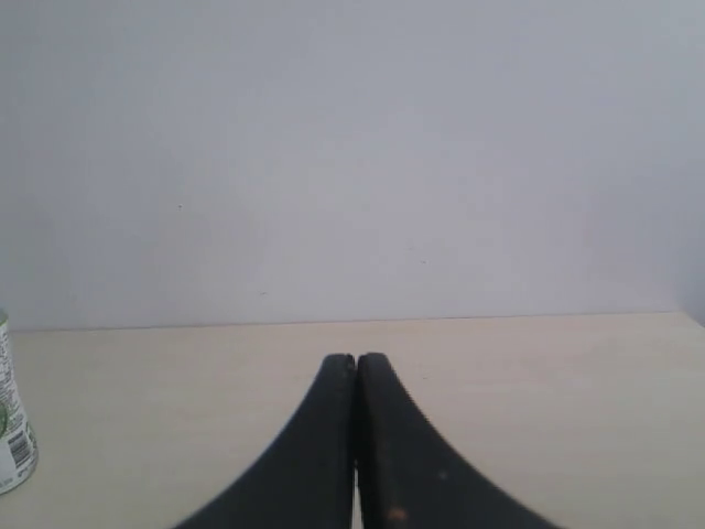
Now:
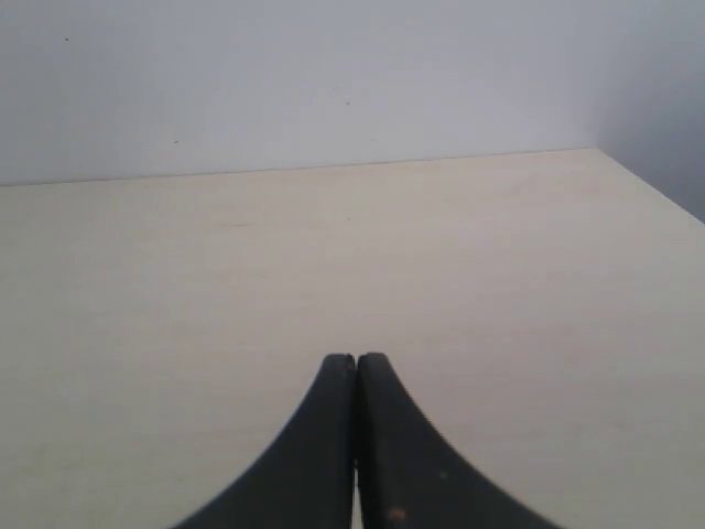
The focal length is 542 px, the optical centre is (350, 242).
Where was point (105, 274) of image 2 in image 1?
[189, 426]
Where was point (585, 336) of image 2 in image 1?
out of view
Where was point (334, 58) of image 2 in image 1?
[411, 223]
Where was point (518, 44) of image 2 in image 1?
[589, 212]
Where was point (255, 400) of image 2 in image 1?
out of view
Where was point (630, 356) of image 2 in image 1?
out of view
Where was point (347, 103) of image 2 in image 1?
[422, 262]
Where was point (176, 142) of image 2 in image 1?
[263, 294]
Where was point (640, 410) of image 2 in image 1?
out of view
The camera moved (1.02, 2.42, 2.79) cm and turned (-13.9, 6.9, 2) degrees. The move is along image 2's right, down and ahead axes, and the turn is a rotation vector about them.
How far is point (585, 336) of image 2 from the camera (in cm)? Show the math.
In image 1: out of view, so can't triangulate
Depth ≈ 42.1 cm
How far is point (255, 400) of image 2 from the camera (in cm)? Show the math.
In image 1: out of view, so can't triangulate
Depth ≈ 36.8 cm
